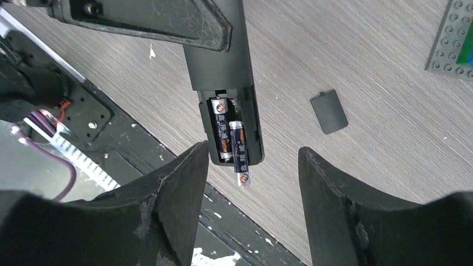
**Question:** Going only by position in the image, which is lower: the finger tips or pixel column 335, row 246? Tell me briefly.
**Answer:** In the image, pixel column 335, row 246 appears lower than the finger tips.

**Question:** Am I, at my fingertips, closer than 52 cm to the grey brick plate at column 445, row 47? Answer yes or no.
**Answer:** Yes

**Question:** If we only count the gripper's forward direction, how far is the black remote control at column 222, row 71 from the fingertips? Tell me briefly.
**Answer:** The black remote control at column 222, row 71: 3.7 cm.

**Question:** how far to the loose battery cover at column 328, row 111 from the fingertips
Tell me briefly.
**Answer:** Around 25.5 cm, I'd say.

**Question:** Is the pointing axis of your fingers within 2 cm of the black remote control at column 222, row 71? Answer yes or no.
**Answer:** No

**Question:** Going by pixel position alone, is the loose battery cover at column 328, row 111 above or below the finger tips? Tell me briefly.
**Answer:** In the shot, the loose battery cover at column 328, row 111 is above the finger tips.

